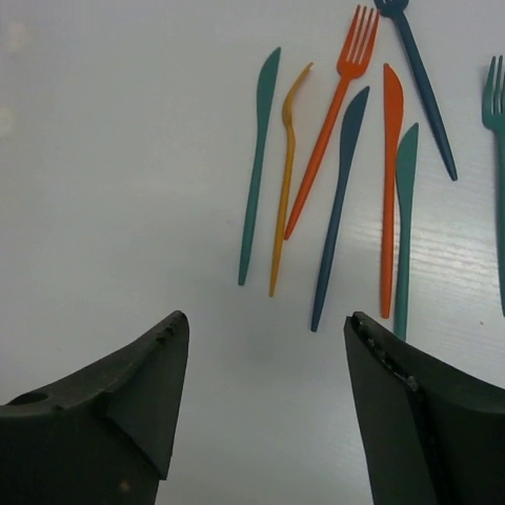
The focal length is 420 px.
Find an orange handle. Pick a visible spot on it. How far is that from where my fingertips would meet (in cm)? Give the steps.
Where the fingertips would meet: pixel (266, 320), depth ≈ 14.9 cm
Orange handle: pixel (326, 130), depth ≈ 30.6 cm
Ahead = object depth − fingertip depth = 30.6 − 14.9 = 15.7 cm
Right of the fingertips ≈ 4.2 cm
Down from the fingertips ≈ -11.5 cm
Straight-line distance = √(ahead² + right² + down²) = √(15.7² + 4.2² + (-11.5)²) = 19.9 cm
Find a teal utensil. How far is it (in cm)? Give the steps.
Location: (270, 67)
Opposite edges: (238, 276), (271, 55)
Size in the image = √((271 − 238)² + (276 − 55)²) = 223 px
True size ≈ 17.5 cm
Distance = focal length × true size ÷ size in the image = 420 × 17.5 ÷ 223 = 33.0 cm
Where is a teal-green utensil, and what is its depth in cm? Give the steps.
Location: (500, 100)
Opposite edges: (500, 57), (500, 289)
Size in the image = 289 − 57 = 232 px
True size ≈ 16.1 cm
Distance = focal length × true size ÷ size in the image = 420 × 16.1 ÷ 232 = 29.1 cm
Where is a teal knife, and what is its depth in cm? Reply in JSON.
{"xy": [406, 160], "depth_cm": 29.9}
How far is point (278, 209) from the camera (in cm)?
32.0
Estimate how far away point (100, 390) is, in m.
0.079
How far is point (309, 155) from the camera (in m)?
0.315
